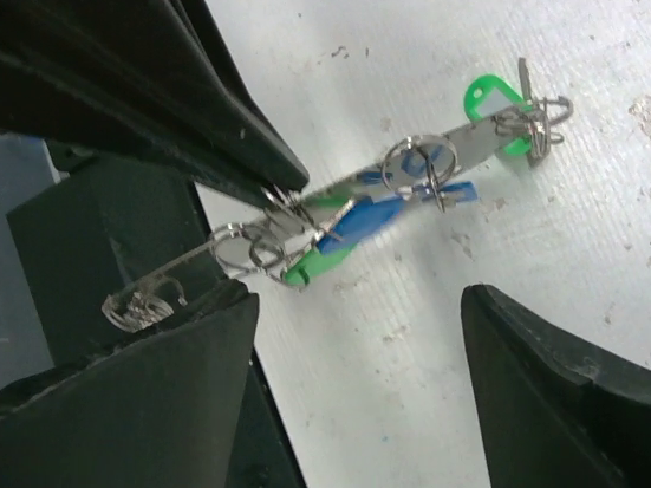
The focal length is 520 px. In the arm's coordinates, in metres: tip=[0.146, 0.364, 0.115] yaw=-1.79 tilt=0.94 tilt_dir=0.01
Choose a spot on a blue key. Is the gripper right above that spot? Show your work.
Blue key: at (366, 219)
Where the gripper would land: (427, 273)
Gap right in the picture ≈ -0.001 m
Gap up in the picture ≈ 0.021 m
Picture right, in the arm's axes = (cos(yaw), sin(yaw)) = (cos(-1.79), sin(-1.79)) = (-0.217, -0.976)
Picture up, in the arm's axes = (-sin(yaw), cos(yaw)) = (0.976, -0.217)
Move = gap right · picture right + gap up · picture up = -0.001 · (-0.217, -0.976) + 0.021 · (0.976, -0.217) = (0.021, -0.004) m
New position = tip + move = (0.146, 0.364) + (0.021, -0.004) = (0.167, 0.360) m
Length of the move = √(0.021² + (-0.004)²) = 0.021 m
Lined up (within 0.02 m)? 0.021 ≥ 0.02, so no
